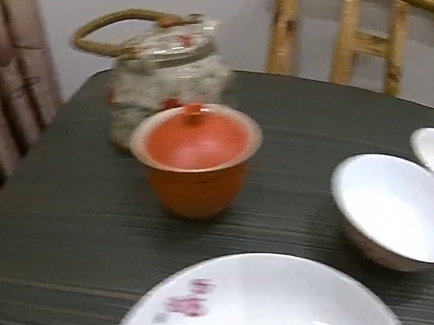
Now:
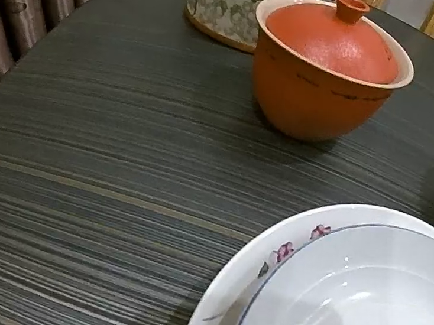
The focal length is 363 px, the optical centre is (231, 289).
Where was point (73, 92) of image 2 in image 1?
[39, 219]
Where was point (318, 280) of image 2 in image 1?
[203, 316]
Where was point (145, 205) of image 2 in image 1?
[96, 292]
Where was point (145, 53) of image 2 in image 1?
[85, 178]
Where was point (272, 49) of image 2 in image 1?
[151, 165]
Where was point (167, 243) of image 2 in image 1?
[112, 314]
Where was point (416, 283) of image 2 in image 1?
[291, 301]
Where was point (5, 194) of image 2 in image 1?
[4, 299]
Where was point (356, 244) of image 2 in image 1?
[228, 285]
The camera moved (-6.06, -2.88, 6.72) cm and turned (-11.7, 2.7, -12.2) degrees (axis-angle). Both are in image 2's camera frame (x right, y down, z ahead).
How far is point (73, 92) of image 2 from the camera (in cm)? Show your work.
Same point in image 1: (39, 219)
Lens distortion: too large to triangulate
Estimated depth ≈ 19.1 cm
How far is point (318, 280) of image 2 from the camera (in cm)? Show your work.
Same point in image 1: (203, 316)
Lens distortion: small
Corrected for the turn = (203, 316) rotated by (11.7, -2.7, 12.2) degrees = (188, 234)
Disparity in x = 188 - 318 = -130 px
Pixels from centre = 188 - 231 = -43 px
Depth = (focal length · move right - pixels from centre · move ahead) / disparity = (363 · (-6.06) - (-43) · 6.72) / (-130) = (-2199.78 - (-288.96)) / (-130) = -1910.82 / (-130) = 14.7 cm
